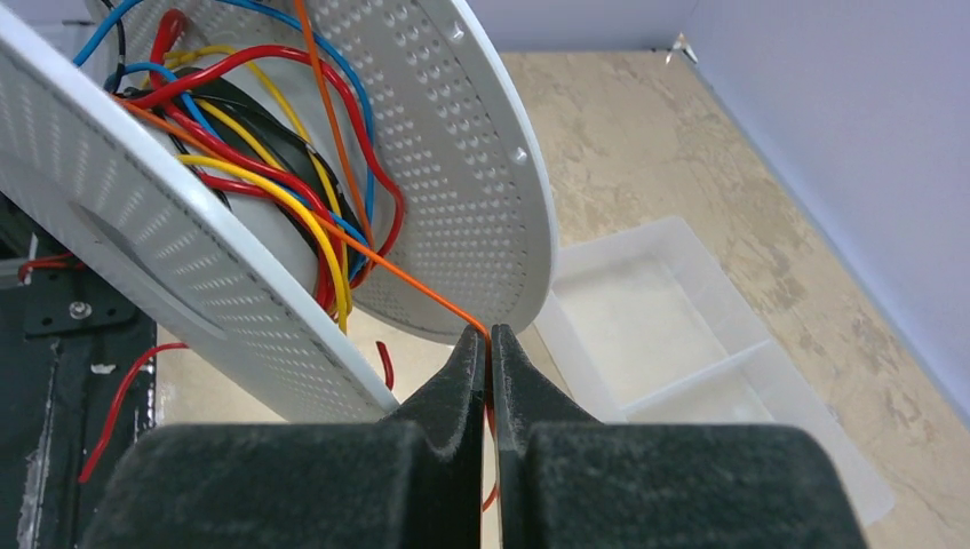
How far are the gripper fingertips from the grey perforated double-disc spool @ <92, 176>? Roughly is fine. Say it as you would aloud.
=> Ten centimetres
